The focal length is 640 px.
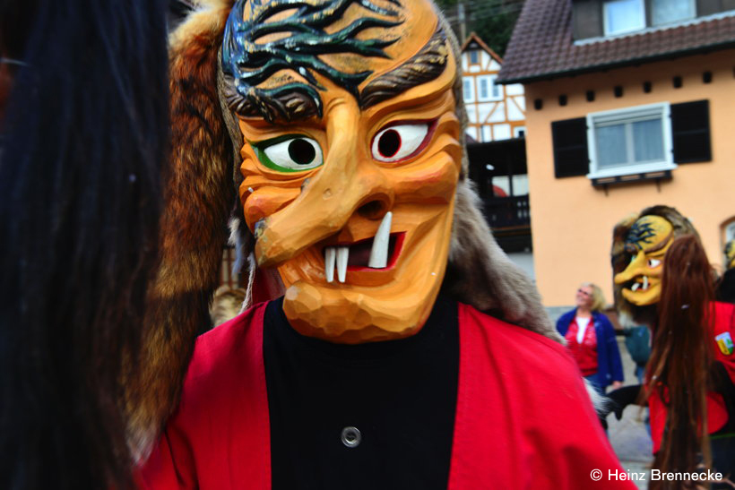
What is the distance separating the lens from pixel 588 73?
11.4m

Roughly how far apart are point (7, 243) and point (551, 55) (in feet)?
40.8

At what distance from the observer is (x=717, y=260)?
10711 mm

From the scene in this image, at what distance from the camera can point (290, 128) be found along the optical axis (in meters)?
1.22

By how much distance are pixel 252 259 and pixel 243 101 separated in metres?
0.42

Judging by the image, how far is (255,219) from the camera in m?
1.23

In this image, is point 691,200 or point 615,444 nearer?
point 615,444

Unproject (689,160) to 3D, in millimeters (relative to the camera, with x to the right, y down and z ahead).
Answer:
(5453, -1426, 10844)

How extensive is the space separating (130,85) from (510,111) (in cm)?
2091

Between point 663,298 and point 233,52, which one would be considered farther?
point 663,298

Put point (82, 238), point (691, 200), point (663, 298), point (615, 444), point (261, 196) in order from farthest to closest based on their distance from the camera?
1. point (691, 200)
2. point (615, 444)
3. point (663, 298)
4. point (261, 196)
5. point (82, 238)

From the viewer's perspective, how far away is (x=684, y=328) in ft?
10.2

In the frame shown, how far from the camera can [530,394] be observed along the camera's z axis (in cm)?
126

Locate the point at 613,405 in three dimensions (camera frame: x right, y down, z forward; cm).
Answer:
(82, 53, 212)

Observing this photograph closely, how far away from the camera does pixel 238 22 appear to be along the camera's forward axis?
1.26m

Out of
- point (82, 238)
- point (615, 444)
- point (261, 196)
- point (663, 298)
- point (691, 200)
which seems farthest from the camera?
point (691, 200)

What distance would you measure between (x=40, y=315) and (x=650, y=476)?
3.20m

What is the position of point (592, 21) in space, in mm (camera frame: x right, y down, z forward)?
(4276, -4250, 12203)

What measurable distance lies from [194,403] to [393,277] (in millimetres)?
465

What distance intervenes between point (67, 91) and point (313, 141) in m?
0.55

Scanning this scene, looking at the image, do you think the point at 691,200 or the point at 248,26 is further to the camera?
the point at 691,200

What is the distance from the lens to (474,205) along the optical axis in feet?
5.03

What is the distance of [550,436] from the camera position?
1218mm
